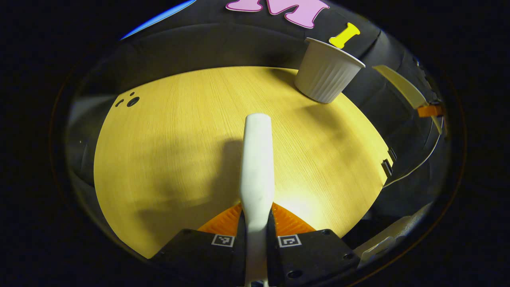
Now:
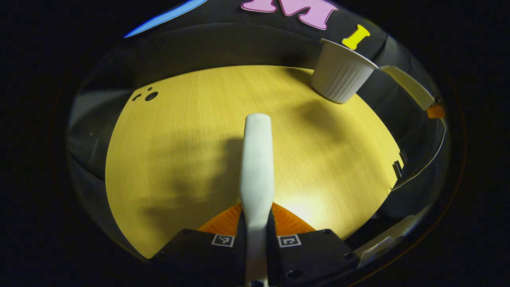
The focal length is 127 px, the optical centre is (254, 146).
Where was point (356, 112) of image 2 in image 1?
[342, 111]
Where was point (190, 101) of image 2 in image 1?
[170, 105]
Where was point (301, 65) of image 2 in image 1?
[285, 66]
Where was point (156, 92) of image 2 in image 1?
[137, 97]
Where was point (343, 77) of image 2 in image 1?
[328, 75]
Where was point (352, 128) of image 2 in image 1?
[339, 127]
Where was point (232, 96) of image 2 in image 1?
[212, 99]
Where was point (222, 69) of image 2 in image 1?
[204, 71]
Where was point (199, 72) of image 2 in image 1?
[180, 75]
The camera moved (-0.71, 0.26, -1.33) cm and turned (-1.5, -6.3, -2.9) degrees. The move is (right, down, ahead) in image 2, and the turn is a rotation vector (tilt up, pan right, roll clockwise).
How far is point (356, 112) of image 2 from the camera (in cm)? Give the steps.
Match in image 1: (342, 111)
Lens distortion: too large to triangulate
Depth by eye ≈ 35.3 cm
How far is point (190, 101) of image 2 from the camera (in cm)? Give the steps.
Match in image 1: (170, 105)
Lens distortion: too large to triangulate
Depth by eye ≈ 28.8 cm
